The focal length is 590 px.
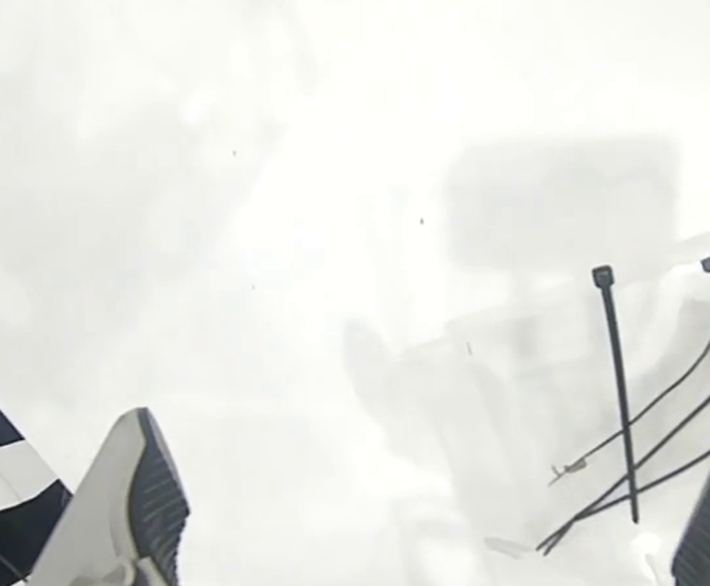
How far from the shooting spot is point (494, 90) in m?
0.187

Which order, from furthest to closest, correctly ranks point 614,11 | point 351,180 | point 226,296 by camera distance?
point 226,296, point 351,180, point 614,11

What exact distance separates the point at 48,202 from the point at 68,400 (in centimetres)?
9.1

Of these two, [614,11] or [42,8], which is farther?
[42,8]

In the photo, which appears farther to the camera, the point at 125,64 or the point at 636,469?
the point at 125,64

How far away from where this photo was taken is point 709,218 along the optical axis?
0.161 m

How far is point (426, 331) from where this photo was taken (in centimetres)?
20.7

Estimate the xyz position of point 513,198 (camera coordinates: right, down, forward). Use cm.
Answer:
(5.2, -2.9, 18.7)

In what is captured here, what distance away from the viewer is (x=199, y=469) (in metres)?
0.265

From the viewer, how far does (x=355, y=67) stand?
0.208 metres

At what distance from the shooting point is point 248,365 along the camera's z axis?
0.244 metres

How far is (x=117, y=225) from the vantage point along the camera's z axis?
266 mm

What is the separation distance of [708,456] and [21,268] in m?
0.298

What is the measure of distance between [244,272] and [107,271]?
0.070m

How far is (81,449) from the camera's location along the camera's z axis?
29.6 cm

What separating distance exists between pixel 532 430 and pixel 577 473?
2.2cm

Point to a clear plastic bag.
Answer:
(597, 341)

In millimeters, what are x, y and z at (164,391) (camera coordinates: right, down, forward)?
(-82, 46, 267)
